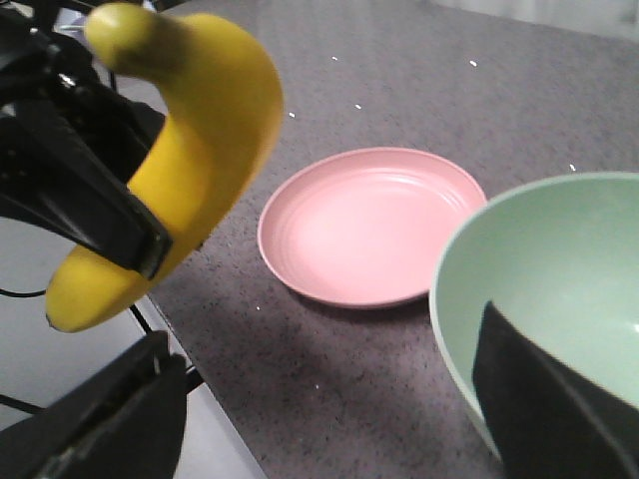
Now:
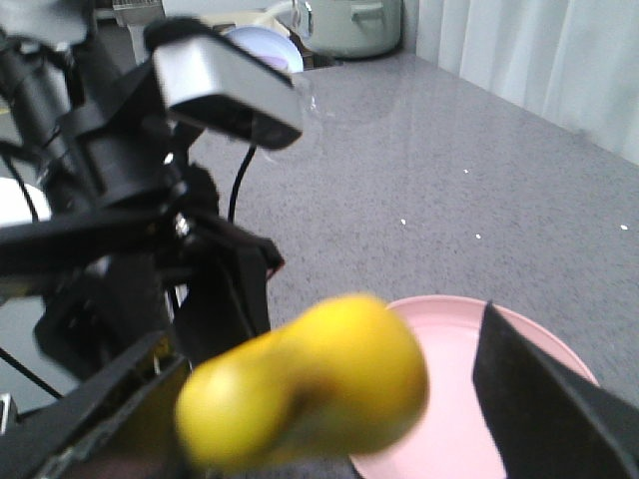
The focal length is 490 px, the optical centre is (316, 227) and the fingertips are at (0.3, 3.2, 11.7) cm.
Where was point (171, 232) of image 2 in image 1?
[60, 88]
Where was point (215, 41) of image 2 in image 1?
out of view
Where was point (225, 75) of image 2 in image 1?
out of view
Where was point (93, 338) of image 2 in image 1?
[31, 188]
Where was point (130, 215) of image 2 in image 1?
[20, 78]
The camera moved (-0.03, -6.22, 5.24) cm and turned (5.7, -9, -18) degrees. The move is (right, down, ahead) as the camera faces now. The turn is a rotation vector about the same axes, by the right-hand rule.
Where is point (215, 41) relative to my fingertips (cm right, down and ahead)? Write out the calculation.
Match in image 1: out of view, so can't triangulate
Depth by eye ≈ 17.2 cm
Right of the camera = (x - centre x) × depth / focal length = (215 - 316) × 17.2 / 490 = -3.5 cm
Down from the camera = (y - centre y) × depth / focal length = (41 - 227) × 17.2 / 490 = -6.5 cm
Offset = (right, down, depth) - fingertips = (-3.5, -6.5, 17.2) - (0.3, 3.2, 11.7) = (-3.8, -9.7, 5.5) cm
Between the fingers? no
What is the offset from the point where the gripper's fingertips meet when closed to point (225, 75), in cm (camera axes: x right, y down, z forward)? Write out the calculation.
Match in image 1: out of view, so can't triangulate
Depth by eye ≈ 17.0 cm
Right of the camera = (x - centre x) × depth / focal length = (225 - 316) × 17.0 / 490 = -3.2 cm
Down from the camera = (y - centre y) × depth / focal length = (75 - 227) × 17.0 / 490 = -5.3 cm
Offset = (right, down, depth) - fingertips = (-3.2, -5.3, 17.0) - (0.3, 3.2, 11.7) = (-3.5, -8.5, 5.3) cm
Between the fingers? no
